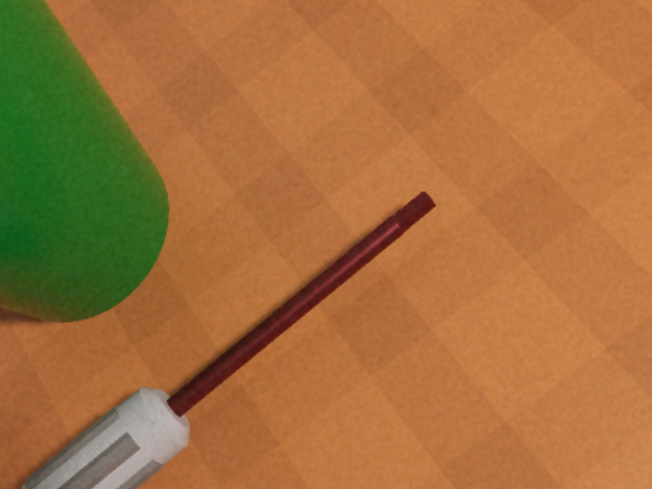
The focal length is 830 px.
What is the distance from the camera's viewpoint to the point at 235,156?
23.2 cm

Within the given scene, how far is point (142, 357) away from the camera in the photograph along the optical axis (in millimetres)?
216

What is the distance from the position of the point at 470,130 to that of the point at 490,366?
0.062 meters

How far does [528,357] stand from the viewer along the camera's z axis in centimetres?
19.2

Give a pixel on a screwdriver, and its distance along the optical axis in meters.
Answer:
(162, 418), 0.190 meters

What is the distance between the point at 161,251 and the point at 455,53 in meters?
0.095

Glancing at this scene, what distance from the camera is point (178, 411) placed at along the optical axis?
0.643ft

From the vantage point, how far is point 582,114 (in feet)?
0.693

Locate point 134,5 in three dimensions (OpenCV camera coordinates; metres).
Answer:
(-0.060, -0.075, 0.262)

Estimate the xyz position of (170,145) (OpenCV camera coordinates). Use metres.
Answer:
(-0.045, -0.029, 0.239)

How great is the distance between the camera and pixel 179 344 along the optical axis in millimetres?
215

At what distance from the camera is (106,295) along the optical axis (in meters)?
0.216

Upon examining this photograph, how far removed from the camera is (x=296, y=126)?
23.1 centimetres
